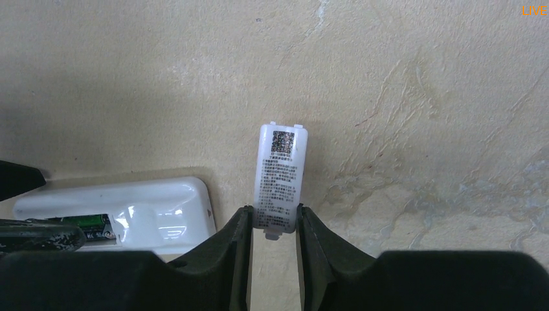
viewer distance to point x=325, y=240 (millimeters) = 92
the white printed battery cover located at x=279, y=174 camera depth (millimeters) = 142
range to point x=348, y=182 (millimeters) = 170
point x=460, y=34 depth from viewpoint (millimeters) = 143
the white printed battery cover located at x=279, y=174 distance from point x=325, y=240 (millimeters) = 56
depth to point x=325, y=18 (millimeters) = 148
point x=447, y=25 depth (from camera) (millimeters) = 143
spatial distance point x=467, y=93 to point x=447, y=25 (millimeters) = 37
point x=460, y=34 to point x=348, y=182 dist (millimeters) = 97
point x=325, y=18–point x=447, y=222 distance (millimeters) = 139
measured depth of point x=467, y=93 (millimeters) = 150
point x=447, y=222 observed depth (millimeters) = 169
